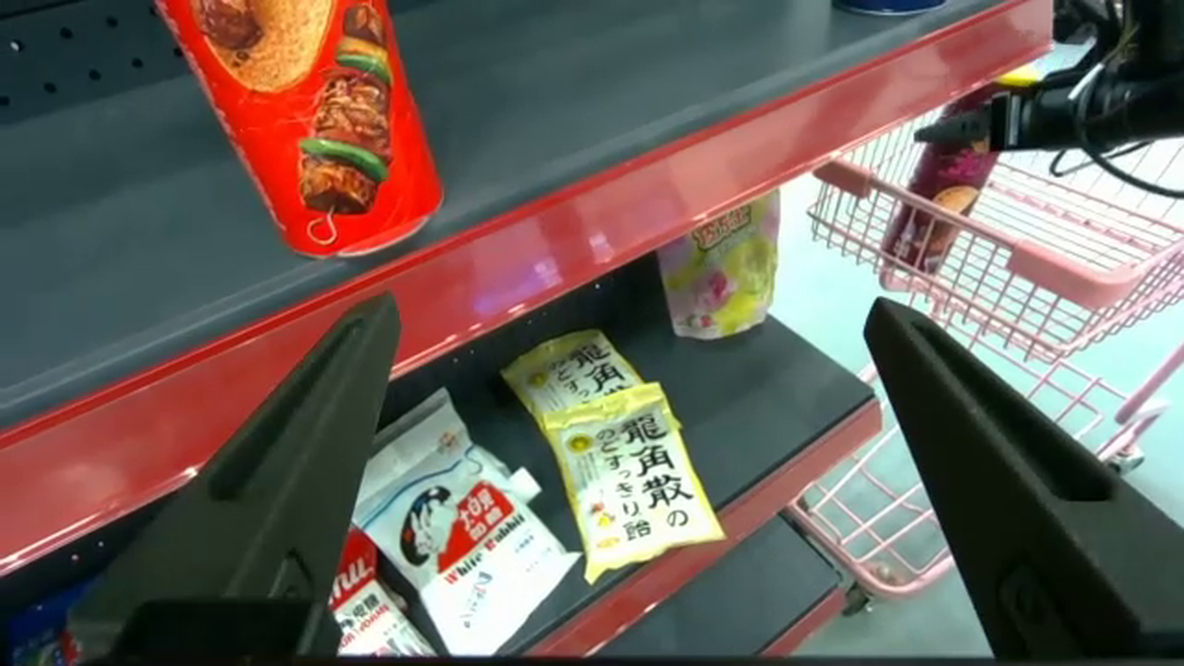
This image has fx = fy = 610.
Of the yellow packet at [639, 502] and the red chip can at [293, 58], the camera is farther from the yellow packet.
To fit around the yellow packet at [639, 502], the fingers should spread 125 mm.
